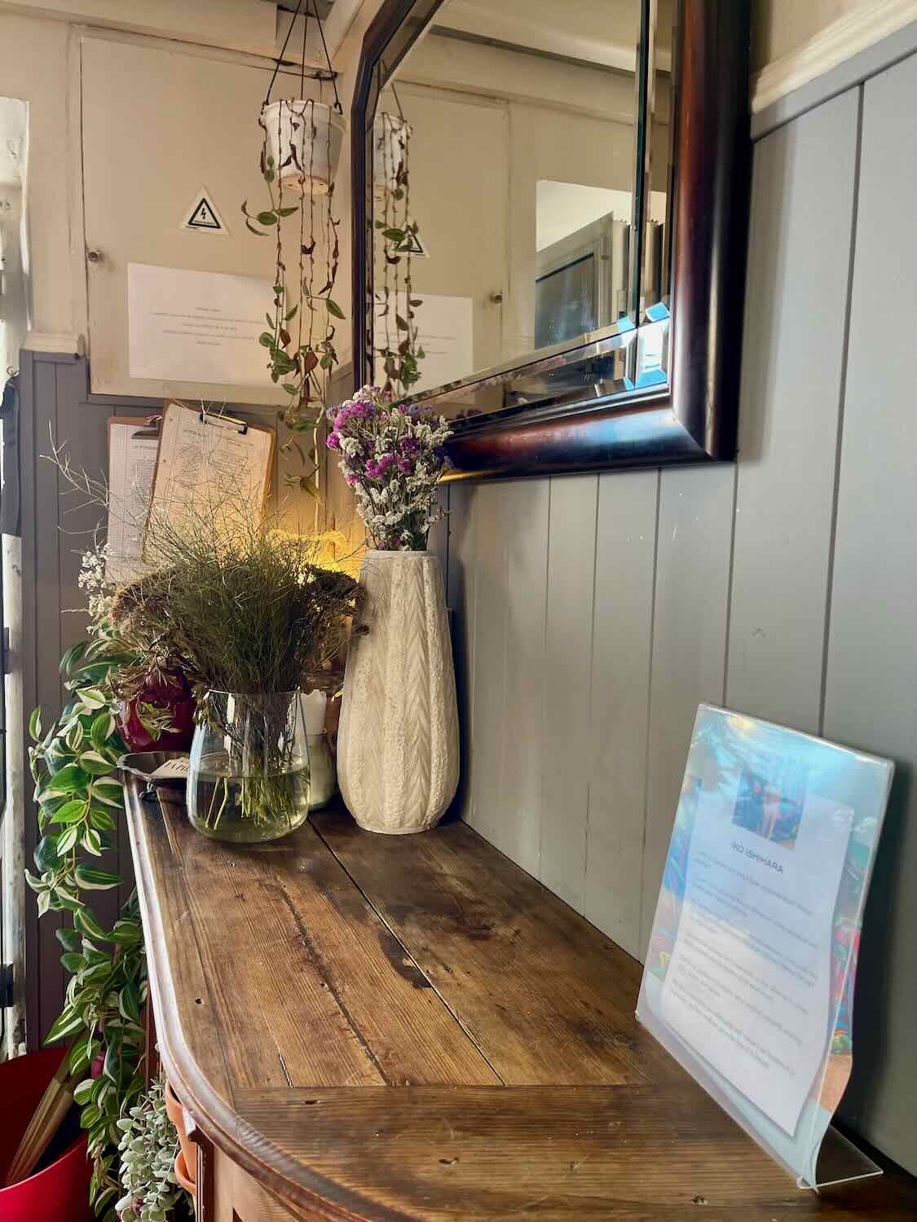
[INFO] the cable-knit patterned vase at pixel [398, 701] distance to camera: 1.4 meters
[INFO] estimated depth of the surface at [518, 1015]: 1.1 meters
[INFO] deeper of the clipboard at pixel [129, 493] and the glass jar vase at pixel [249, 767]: The clipboard
